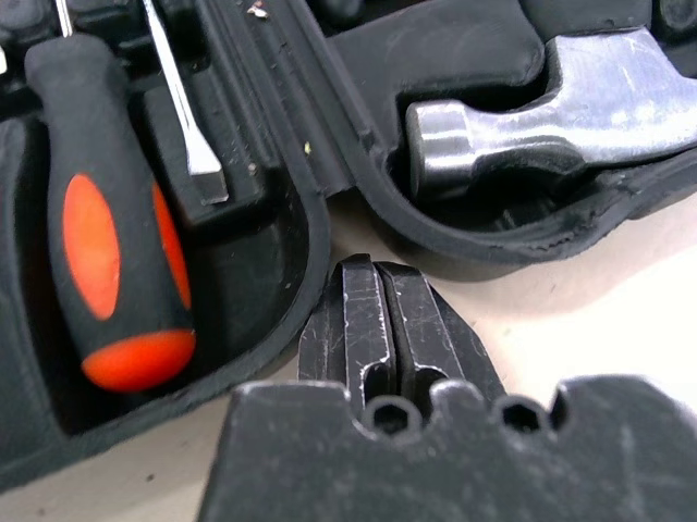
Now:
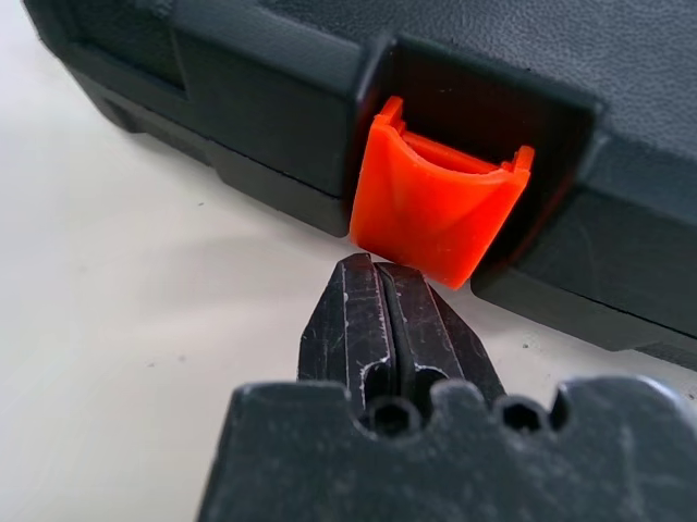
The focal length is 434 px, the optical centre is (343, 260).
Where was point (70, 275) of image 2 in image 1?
out of view
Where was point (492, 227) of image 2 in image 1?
moved
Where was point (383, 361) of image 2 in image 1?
on the gripper
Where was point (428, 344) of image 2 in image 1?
on the gripper
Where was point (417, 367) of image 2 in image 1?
on the gripper
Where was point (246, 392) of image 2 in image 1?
on the gripper
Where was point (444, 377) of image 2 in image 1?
on the gripper
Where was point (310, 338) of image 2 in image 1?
on the gripper
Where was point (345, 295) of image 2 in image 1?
on the gripper
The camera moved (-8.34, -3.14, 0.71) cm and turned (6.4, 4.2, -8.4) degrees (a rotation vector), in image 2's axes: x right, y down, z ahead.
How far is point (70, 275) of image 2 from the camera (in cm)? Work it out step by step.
Same point in image 1: out of view, so can't triangulate
Estimated depth ≈ 11.8 cm
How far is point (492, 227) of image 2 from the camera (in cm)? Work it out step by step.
Same point in image 1: it moved, so can't triangulate
Estimated depth ≈ 7.1 cm
